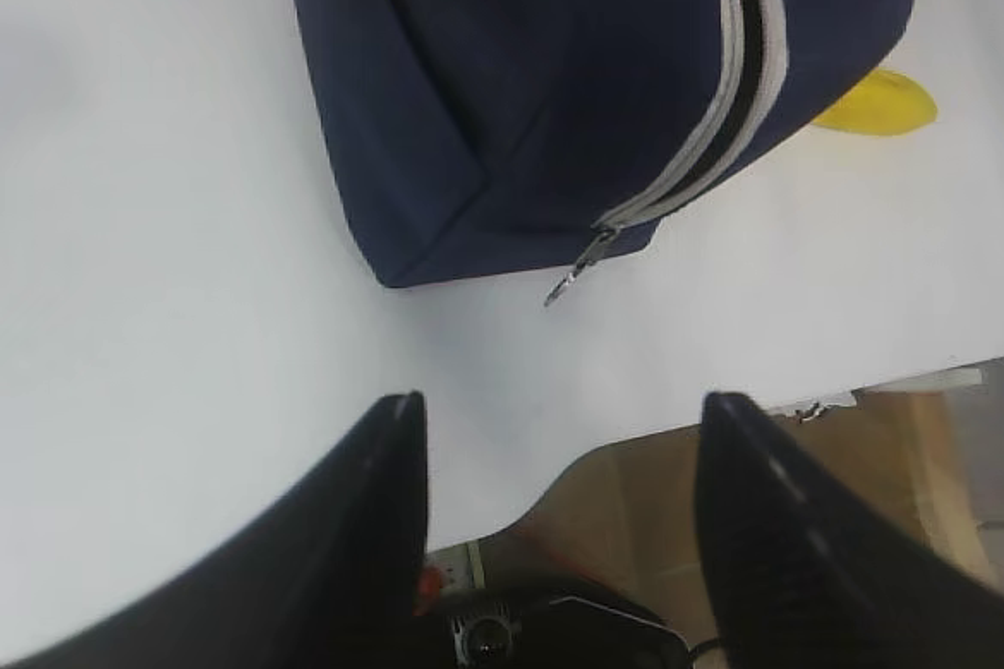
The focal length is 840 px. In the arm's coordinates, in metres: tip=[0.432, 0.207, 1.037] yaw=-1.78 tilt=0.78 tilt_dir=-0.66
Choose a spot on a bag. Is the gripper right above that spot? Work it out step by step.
Bag: pixel (584, 36)
Spot straight below the gripper: (306, 491)
Error right in the image ≈ 0.031 m
Error up in the image ≈ 0.107 m
Image right, in the arm's axes = (cos(yaw), sin(yaw)) = (cos(-1.78), sin(-1.78)) = (-0.208, -0.978)
Image up, in the arm's axes = (-sin(yaw), cos(yaw)) = (0.978, -0.208)
Move = error right × image right + error up × image up = 0.031 × (-0.208, -0.978) + 0.107 × (0.978, -0.208) = (0.098, -0.053) m
Target = tip + move = (0.432, 0.207) + (0.098, -0.053) = (0.530, 0.154) m
Distance to move = √(0.098² + (-0.053)²) = 0.111 m
Lined up (within 0.02 m)? 0.111 ≥ 0.02, so no
